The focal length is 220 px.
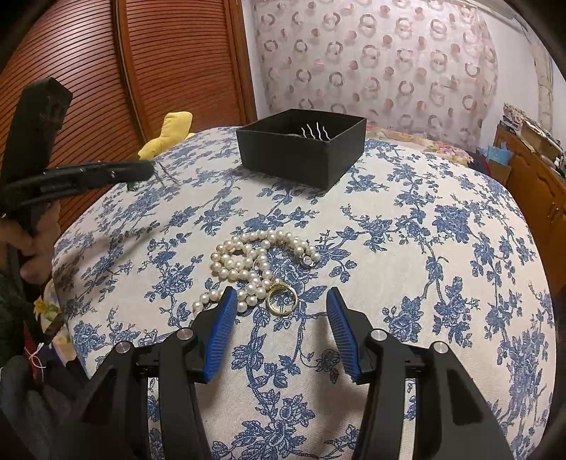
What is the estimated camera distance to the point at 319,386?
0.100 meters

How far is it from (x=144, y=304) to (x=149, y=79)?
0.971m

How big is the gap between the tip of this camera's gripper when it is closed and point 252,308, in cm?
2.6

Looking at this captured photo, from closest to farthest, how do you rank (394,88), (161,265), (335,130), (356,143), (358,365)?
(358,365) → (161,265) → (356,143) → (335,130) → (394,88)

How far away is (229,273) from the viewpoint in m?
0.156

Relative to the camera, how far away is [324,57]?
1445 millimetres

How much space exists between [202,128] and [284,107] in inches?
53.45

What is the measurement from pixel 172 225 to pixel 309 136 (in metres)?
0.235

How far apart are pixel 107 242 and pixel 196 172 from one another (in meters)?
0.165

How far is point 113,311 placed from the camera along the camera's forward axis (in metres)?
0.140

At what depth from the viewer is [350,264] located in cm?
15.8

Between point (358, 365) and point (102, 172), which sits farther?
point (102, 172)

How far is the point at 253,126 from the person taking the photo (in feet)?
0.864

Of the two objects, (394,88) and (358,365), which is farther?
(394,88)

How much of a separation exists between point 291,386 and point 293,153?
210mm

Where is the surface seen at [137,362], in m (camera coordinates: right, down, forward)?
(-0.050, 0.043, 0.054)

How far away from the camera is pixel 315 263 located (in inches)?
6.36

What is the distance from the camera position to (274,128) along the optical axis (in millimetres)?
298

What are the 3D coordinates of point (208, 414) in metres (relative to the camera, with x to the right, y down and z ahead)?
(-0.042, 0.101, 0.089)

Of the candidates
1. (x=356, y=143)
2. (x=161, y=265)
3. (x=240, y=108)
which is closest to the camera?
(x=161, y=265)

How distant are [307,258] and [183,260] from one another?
10.6 cm

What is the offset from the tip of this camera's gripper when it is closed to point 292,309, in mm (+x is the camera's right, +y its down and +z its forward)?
(6, 9, 8)

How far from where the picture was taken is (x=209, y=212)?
221 mm

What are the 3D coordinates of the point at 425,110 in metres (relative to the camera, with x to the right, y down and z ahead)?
(1.274, -1.136, 1.369)

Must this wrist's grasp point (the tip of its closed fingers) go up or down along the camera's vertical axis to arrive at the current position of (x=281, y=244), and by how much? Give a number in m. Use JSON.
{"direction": "up", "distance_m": 0.032}

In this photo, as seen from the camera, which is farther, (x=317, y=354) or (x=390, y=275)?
(x=390, y=275)

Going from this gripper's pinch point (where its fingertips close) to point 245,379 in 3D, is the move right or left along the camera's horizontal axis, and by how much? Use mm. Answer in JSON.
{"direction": "left", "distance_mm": 22}
